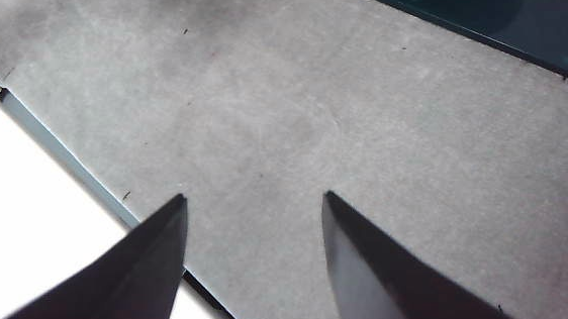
Is the strip of image to the left of the dark green tray at (510,8) wider than the strip to its right?
[A] yes
[B] no
A
Of the left or right border of the picture, which does the dark green tray at (510,8) sit away from?
[A] left
[B] right
A
